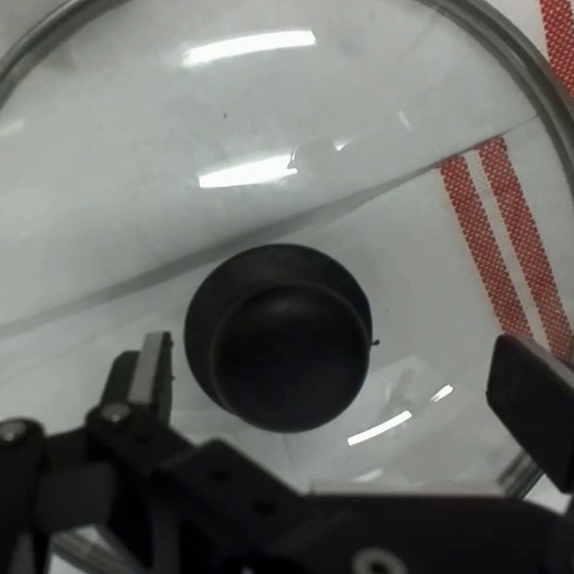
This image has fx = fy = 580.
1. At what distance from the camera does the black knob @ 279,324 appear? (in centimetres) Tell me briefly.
The camera is separated from the black knob @ 279,324 by 17.0 centimetres.
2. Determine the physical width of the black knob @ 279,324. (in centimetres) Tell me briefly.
The real-world width of the black knob @ 279,324 is close to 5.9 centimetres.
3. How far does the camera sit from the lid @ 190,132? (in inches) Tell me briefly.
In camera coordinates, the lid @ 190,132 has a depth of 8.2 inches.
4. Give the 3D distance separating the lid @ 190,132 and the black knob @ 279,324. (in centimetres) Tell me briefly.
The lid @ 190,132 and the black knob @ 279,324 are 8.1 centimetres apart.
